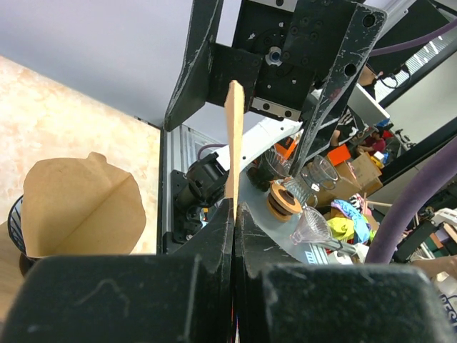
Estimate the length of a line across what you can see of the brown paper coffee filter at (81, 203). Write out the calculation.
Actual size: about 9.5 cm
Edge pixels: (22, 206), (141, 201)
Size in the image = sqrt((141 - 22)^2 + (206 - 201)^2) = 119 px
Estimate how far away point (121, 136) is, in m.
0.656
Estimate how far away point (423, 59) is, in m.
4.415
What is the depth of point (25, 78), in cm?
57.7
